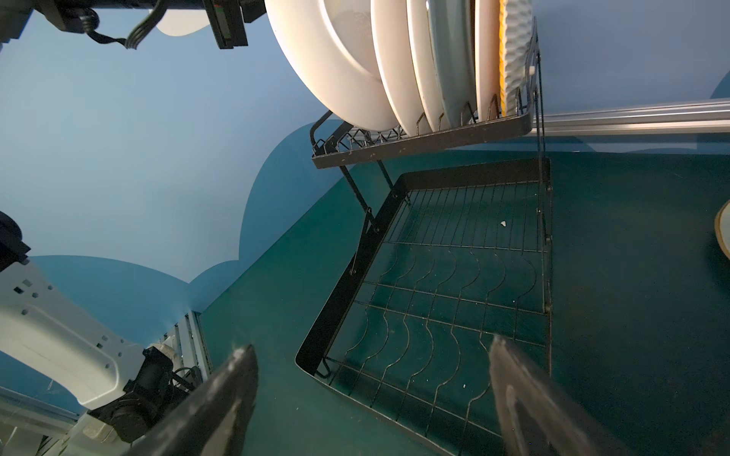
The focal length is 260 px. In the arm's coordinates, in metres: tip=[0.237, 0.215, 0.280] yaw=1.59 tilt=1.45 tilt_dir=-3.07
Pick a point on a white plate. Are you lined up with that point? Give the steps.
White plate: at (333, 62)
Going straight down, the gripper lands: below the picture
Gap right in the picture ≈ 0.002 m
Gap up in the picture ≈ 0.219 m
Picture right, in the arm's axes = (cos(yaw), sin(yaw)) = (cos(1.59), sin(1.59)) = (-0.019, 1.000)
Picture up, in the arm's axes = (-sin(yaw), cos(yaw)) = (-1.000, -0.019)
Move = gap right × picture right + gap up × picture up = 0.002 × (-0.019, 1.000) + 0.219 × (-1.000, -0.019) = (-0.219, -0.002) m
Target = tip + move = (0.237, 0.215) + (-0.219, -0.002) = (0.018, 0.213) m
Length of the move = √((-0.219)² + (-0.002)²) = 0.219 m
Lined up (within 0.02 m)? 0.219 ≥ 0.02, so no
